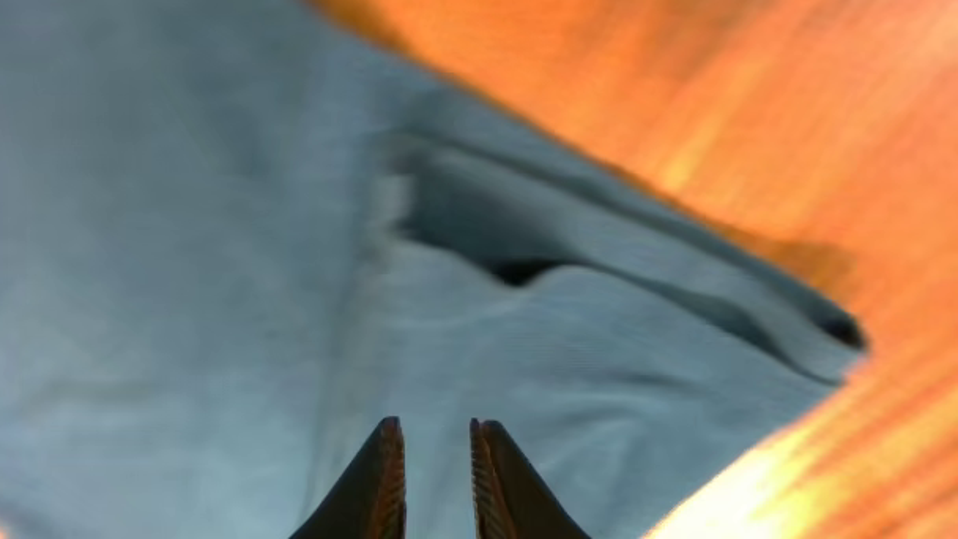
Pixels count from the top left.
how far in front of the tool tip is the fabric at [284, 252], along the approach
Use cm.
11.7 cm.
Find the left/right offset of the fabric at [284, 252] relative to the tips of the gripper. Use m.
0.068 m to the left.
